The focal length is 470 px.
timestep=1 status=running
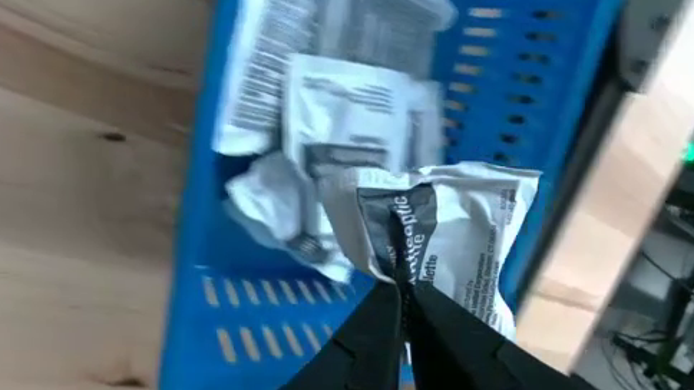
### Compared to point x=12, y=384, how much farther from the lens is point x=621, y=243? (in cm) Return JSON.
{"value_cm": 13.4}

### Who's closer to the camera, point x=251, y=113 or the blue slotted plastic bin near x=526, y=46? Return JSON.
{"value": "point x=251, y=113"}

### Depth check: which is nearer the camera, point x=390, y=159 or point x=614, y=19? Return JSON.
{"value": "point x=390, y=159"}

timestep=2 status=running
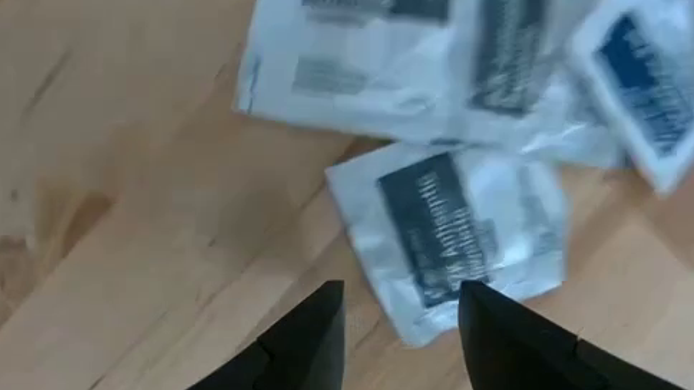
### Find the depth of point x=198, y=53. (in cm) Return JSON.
{"value_cm": 10.8}

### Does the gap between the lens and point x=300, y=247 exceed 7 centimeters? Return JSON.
{"value": true}

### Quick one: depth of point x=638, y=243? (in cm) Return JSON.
{"value_cm": 12.7}

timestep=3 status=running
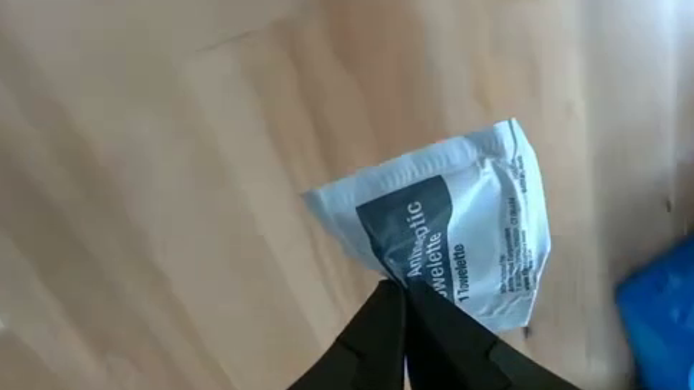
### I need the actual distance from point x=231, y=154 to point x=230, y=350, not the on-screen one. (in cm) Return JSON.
{"value_cm": 8.1}

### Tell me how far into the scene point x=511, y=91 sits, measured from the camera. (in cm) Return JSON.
{"value_cm": 17.3}

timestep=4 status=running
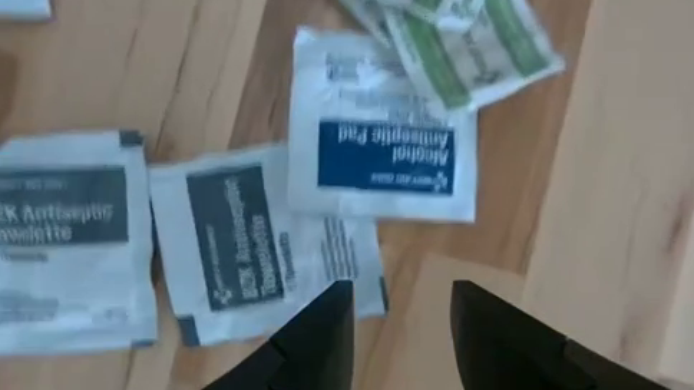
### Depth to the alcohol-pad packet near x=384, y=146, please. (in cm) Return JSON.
{"value_cm": 12.3}

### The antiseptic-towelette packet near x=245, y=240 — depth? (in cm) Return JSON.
{"value_cm": 12.1}

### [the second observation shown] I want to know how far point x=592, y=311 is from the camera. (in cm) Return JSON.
{"value_cm": 12.7}

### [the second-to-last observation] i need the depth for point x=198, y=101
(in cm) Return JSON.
{"value_cm": 14.4}

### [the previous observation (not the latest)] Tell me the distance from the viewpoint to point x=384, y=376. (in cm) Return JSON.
{"value_cm": 6.1}

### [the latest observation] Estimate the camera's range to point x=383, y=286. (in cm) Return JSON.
{"value_cm": 12.4}

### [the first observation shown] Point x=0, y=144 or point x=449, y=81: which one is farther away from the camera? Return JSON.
{"value": "point x=449, y=81"}

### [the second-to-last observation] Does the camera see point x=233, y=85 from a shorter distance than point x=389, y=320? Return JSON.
{"value": false}

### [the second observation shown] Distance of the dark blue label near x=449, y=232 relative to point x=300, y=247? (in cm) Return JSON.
{"value_cm": 3.8}

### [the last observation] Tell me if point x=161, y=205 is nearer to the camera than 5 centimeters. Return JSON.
{"value": false}

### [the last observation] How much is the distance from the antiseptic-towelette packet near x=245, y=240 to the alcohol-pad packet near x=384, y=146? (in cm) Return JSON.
{"value_cm": 4.4}

